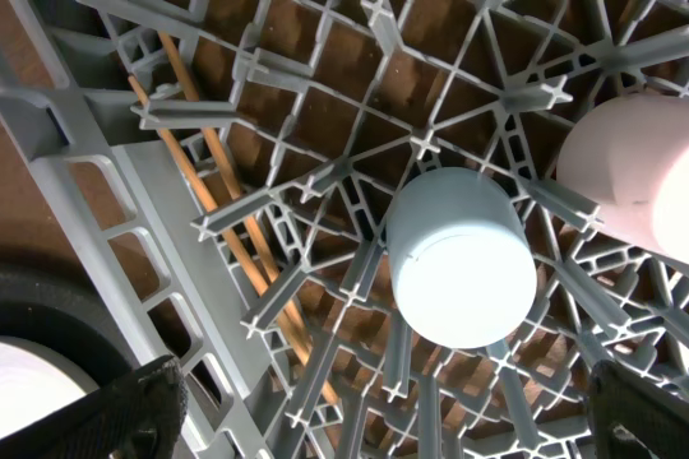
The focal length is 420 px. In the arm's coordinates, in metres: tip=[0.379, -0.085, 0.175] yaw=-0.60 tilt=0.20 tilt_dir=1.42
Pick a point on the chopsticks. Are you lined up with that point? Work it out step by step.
Chopsticks: at (197, 181)
Going straight down, the gripper lands at: (396, 268)
Error right in the image ≈ -0.129 m
Error up in the image ≈ 0.022 m
Image right, in the arm's axes = (cos(yaw), sin(yaw)) = (cos(-0.60), sin(-0.60)) = (0.825, -0.565)
Image up, in the arm's axes = (-sin(yaw), cos(yaw)) = (0.565, 0.825)
Move = error right · image right + error up · image up = -0.129 · (0.825, -0.565) + 0.022 · (0.565, 0.825) = (-0.094, 0.091) m
Target = tip + move = (0.379, -0.085) + (-0.094, 0.091) = (0.285, 0.006) m
Distance to move = √((-0.094)² + 0.091²) = 0.131 m
Lined up (within 0.02 m)? 0.131 ≥ 0.02, so no
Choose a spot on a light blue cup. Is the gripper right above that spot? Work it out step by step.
Light blue cup: at (466, 260)
Going straight down, the gripper lands at: (396, 268)
Error right in the image ≈ 0.027 m
Error up in the image ≈ 0.005 m
Image right, in the arm's axes = (cos(yaw), sin(yaw)) = (cos(-0.60), sin(-0.60)) = (0.825, -0.565)
Image up, in the arm's axes = (-sin(yaw), cos(yaw)) = (0.565, 0.825)
Move = error right · image right + error up · image up = 0.027 · (0.825, -0.565) + 0.005 · (0.565, 0.825) = (0.025, -0.011) m
Target = tip + move = (0.379, -0.085) + (0.025, -0.011) = (0.404, -0.096) m
Distance to move = √(0.025² + (-0.011)²) = 0.027 m
Lined up (within 0.02 m)? 0.027 ≥ 0.02, so no
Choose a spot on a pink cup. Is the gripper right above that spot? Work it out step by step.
Pink cup: at (683, 172)
Going straight down, the gripper lands at: (396, 268)
Error right in the image ≈ 0.102 m
Error up in the image ≈ 0.041 m
Image right, in the arm's axes = (cos(yaw), sin(yaw)) = (cos(-0.60), sin(-0.60)) = (0.825, -0.565)
Image up, in the arm's axes = (-sin(yaw), cos(yaw)) = (0.565, 0.825)
Move = error right · image right + error up · image up = 0.102 · (0.825, -0.565) + 0.041 · (0.565, 0.825) = (0.107, -0.024) m
Target = tip + move = (0.379, -0.085) + (0.107, -0.024) = (0.486, -0.109) m
Distance to move = √(0.107² + (-0.024)²) = 0.110 m
Lined up (within 0.02 m)? 0.110 ≥ 0.02, so no
